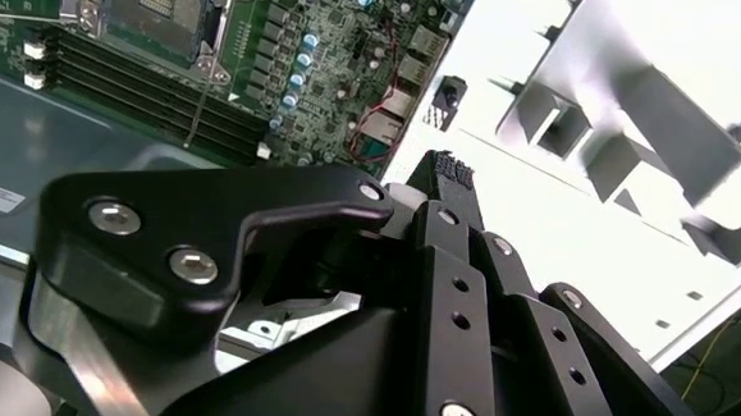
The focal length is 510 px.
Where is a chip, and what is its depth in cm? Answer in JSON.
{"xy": [155, 10], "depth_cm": 30.2}
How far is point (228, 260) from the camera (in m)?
0.079
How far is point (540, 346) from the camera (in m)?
0.098
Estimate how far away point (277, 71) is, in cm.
32.1
